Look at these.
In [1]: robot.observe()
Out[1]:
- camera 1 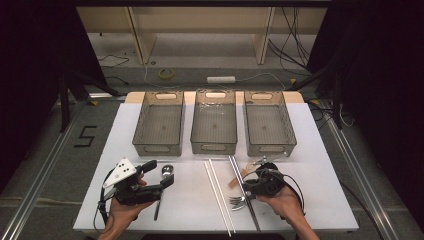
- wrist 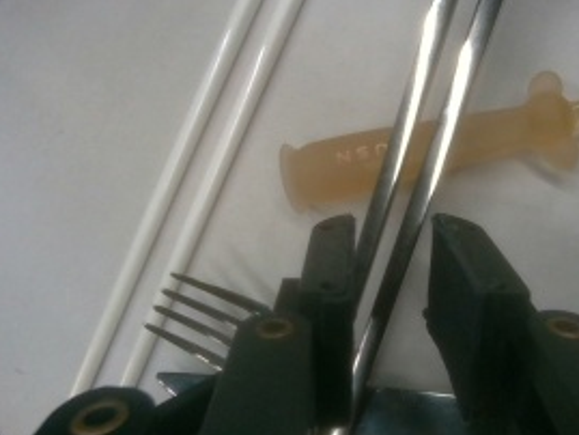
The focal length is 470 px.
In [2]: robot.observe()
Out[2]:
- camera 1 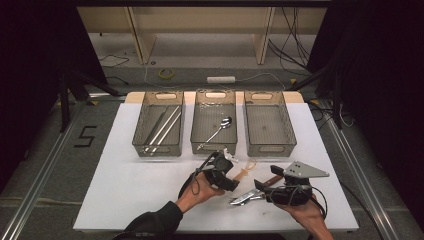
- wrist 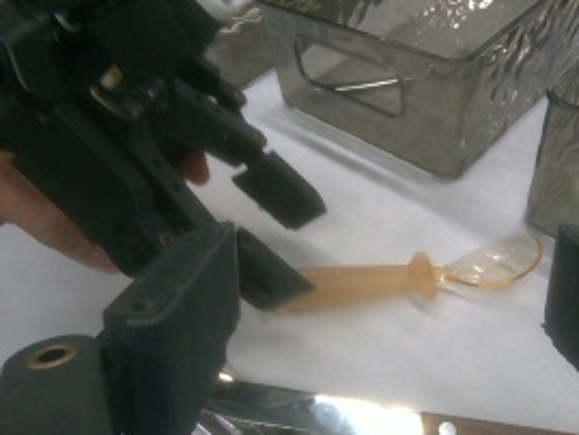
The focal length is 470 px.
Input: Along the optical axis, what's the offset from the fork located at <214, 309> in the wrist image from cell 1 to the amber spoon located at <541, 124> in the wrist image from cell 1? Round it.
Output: -4 centimeters
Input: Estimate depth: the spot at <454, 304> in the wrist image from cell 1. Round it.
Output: 8 centimeters
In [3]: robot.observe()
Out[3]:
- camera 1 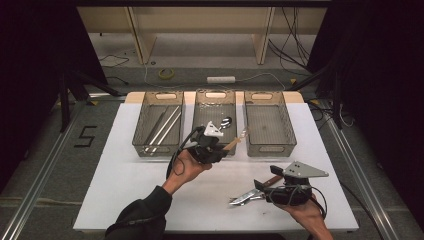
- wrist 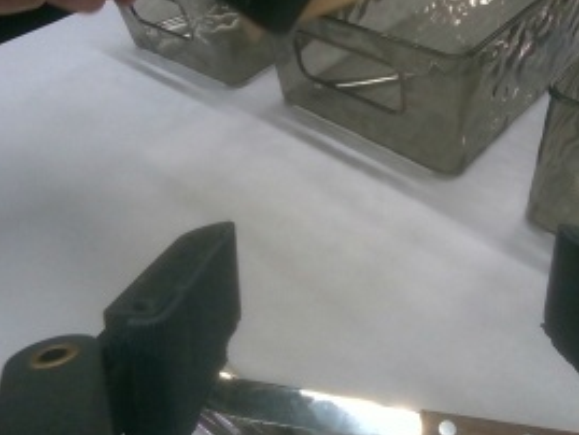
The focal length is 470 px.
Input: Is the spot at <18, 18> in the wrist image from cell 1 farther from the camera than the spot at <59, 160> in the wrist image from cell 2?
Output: yes
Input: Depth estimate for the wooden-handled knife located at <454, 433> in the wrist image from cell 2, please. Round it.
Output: 15 centimeters
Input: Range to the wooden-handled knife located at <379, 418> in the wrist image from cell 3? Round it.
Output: 16 centimeters
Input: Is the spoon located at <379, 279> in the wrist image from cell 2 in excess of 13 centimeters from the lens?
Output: yes
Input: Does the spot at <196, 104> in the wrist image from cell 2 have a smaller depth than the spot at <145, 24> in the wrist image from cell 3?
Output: yes
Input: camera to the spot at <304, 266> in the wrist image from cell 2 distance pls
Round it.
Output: 24 centimeters
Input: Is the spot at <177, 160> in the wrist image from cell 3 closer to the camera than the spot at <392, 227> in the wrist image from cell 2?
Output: no
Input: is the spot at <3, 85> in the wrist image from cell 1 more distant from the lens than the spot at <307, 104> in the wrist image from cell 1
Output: yes
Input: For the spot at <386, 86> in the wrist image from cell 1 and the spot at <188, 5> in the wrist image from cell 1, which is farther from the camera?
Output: the spot at <188, 5> in the wrist image from cell 1
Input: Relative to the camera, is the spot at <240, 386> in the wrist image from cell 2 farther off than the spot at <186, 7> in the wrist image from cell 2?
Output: yes
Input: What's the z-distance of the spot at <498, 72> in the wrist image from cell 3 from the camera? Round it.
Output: 23 centimeters
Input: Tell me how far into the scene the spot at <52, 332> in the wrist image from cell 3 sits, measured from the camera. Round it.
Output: 24 centimeters
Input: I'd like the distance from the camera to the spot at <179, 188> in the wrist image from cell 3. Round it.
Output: 30 centimeters
